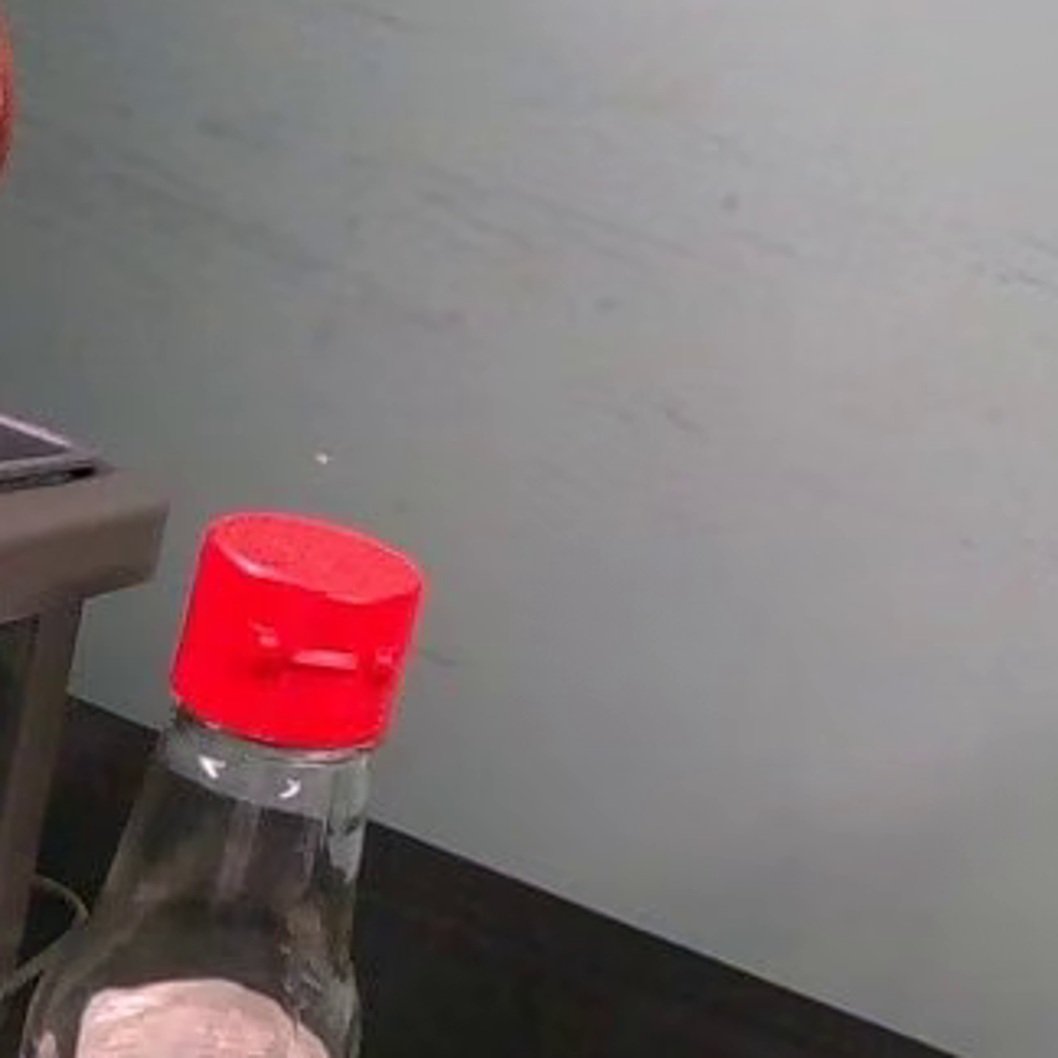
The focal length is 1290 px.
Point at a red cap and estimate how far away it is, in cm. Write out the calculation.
Position in the image: (302, 605)
Endpoints: (190, 606), (403, 659)
Apparent size = sqrt((403 - 190)^2 + (659 - 606)^2) = 219 px
Actual size ≈ 2.8 cm
Depth = focal length * actual size / apparent size = 1290 * 2.8 / 219 = 16.5 cm
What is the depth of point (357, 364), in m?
0.72
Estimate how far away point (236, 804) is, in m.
0.17
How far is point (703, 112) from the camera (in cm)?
65.8
